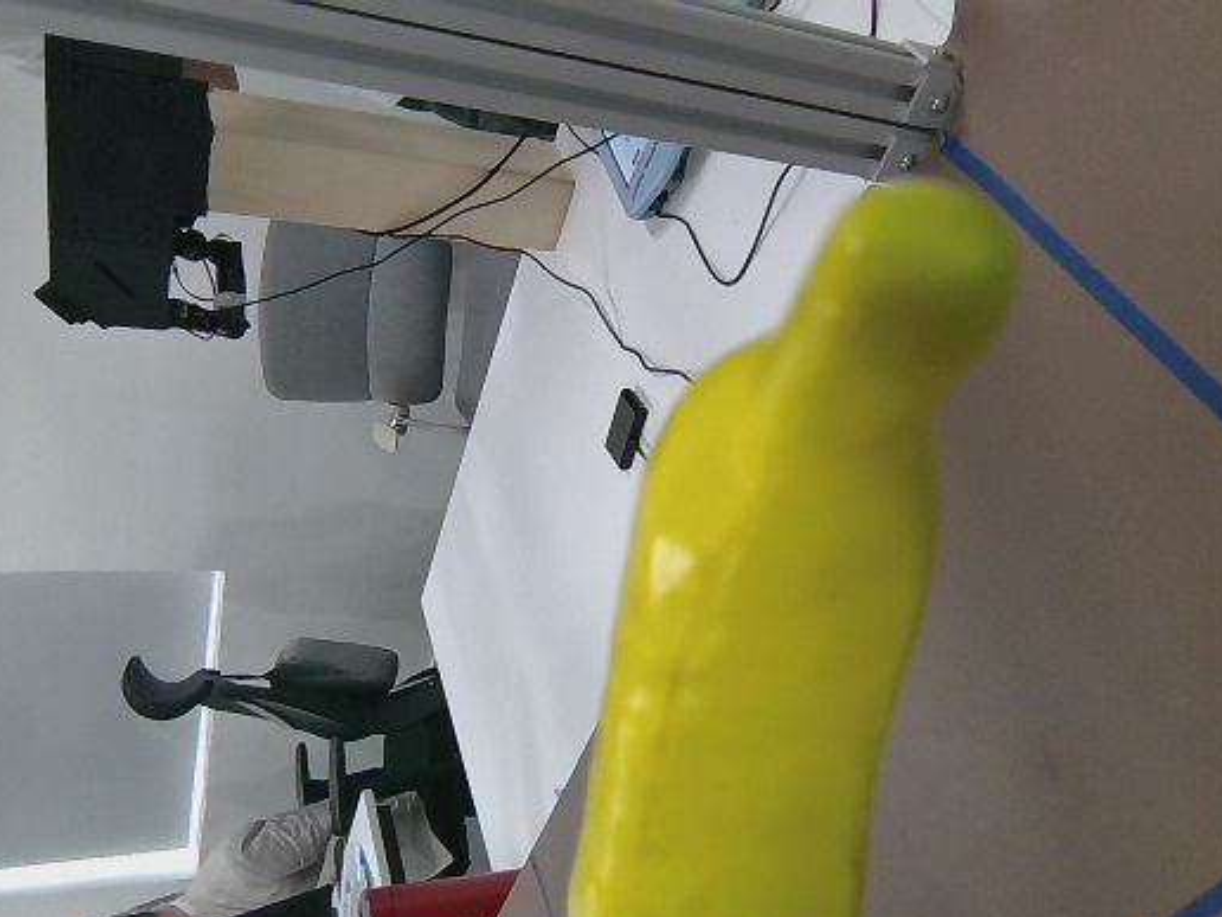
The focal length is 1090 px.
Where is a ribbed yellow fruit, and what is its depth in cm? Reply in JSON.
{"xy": [787, 515], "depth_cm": 11.9}
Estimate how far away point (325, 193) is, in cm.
118.4
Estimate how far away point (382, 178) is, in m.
1.188
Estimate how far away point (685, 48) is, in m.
0.502
